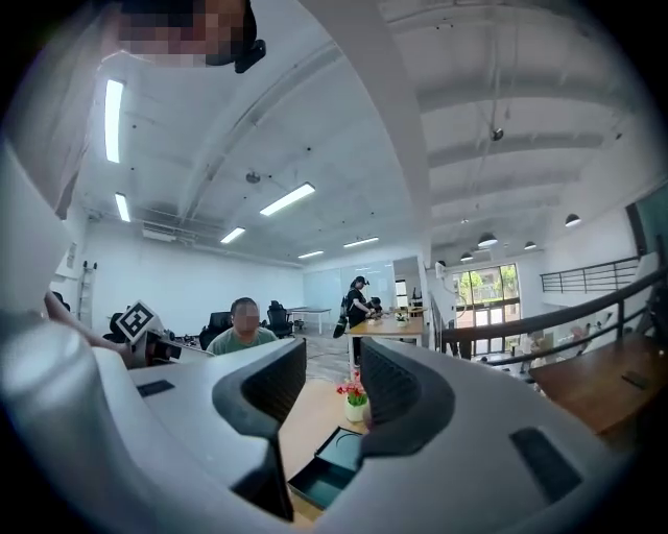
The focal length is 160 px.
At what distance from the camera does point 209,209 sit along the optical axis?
3.392 metres

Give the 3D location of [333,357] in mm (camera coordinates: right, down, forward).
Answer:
(-35, 1871, 2883)

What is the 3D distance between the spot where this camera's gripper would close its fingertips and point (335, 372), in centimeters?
269.3

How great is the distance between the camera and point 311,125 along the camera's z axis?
1863 millimetres

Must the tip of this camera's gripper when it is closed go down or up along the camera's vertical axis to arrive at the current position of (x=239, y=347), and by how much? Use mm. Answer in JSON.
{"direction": "down", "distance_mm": 508}

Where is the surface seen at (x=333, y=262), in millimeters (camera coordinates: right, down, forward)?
(-69, -64, 6234)

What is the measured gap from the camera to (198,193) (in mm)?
2601

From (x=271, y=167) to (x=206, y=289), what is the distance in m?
4.097

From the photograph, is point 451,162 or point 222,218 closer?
point 451,162

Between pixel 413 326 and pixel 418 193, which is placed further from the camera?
pixel 413 326

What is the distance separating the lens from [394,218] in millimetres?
4951

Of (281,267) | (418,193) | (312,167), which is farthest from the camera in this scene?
(281,267)

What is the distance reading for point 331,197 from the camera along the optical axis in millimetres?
3758

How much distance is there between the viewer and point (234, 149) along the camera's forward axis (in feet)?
5.819

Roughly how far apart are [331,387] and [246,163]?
337.9 centimetres

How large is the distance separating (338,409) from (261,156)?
3329 millimetres

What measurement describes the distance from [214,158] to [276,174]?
118.6 cm

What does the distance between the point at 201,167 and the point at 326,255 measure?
5.043 metres

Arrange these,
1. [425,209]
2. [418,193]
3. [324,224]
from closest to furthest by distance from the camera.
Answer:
[418,193]
[425,209]
[324,224]

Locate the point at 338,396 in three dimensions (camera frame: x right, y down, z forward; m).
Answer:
(0.018, 0.682, 0.665)

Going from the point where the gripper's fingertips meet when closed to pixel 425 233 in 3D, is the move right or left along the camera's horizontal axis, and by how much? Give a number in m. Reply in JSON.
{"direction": "right", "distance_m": 1.508}

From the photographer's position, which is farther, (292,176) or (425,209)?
(292,176)

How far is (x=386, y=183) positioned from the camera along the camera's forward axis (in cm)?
327.9

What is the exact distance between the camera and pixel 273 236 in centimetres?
563.3

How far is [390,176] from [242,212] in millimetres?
3876

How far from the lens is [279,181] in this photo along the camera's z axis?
3.002 metres

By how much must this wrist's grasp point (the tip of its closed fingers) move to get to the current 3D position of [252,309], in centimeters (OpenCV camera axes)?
(-54.0, 24.6, 83.9)
